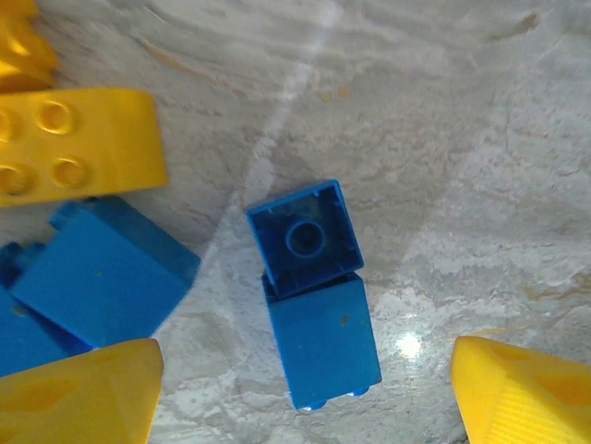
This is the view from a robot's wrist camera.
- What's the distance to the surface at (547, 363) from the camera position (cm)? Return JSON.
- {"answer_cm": 7.3}
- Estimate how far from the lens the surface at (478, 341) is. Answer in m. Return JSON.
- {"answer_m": 0.084}
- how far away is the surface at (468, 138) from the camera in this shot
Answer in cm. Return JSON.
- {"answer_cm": 14.9}
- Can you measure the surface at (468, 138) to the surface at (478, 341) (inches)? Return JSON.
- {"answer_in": 3.7}
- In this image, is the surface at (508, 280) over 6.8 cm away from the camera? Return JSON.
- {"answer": true}
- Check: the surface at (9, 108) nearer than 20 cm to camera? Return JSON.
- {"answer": true}
